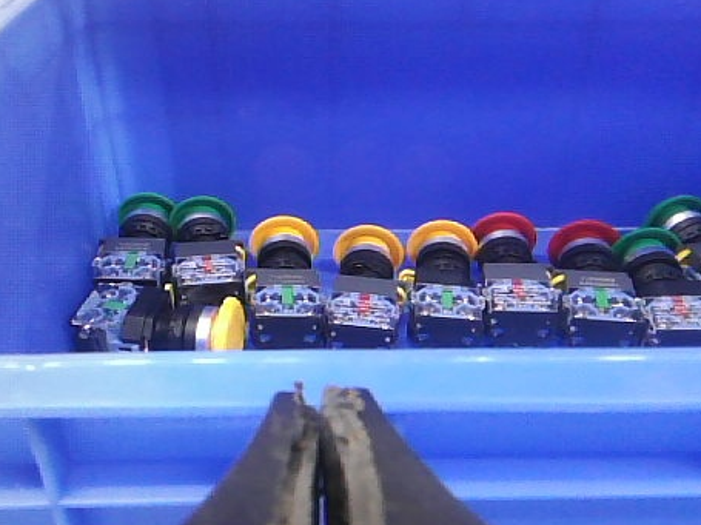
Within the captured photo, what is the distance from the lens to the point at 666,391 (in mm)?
142

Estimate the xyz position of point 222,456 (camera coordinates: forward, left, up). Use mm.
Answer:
(151, 26, -39)

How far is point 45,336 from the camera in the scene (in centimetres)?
32.9

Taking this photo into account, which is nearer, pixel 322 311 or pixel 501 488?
pixel 501 488

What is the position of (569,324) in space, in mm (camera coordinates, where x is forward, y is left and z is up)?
(375, -106, -30)

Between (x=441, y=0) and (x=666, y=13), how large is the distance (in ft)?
0.385

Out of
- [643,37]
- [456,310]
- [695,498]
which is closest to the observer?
[695,498]

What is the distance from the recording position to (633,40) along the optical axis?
413 millimetres

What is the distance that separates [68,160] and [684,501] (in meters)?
0.308

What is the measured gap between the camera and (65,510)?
0.498ft

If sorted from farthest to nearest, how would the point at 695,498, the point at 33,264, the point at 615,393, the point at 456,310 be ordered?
the point at 456,310 → the point at 33,264 → the point at 695,498 → the point at 615,393

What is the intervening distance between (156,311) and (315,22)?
6.72 inches

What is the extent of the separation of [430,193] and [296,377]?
1.067 ft

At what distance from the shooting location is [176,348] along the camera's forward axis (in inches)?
13.89

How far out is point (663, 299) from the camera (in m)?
0.378

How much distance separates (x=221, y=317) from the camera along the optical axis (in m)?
0.355

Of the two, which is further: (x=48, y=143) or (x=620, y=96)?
(x=620, y=96)

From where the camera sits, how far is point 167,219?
1.392ft

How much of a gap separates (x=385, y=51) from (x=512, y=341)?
16.6cm

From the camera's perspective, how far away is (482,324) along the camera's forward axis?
0.379m

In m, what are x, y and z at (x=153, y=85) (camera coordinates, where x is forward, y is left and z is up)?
(0.410, 0.107, 0.096)

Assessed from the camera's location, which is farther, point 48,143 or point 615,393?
point 48,143

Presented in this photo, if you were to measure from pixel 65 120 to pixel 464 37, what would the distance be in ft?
0.684
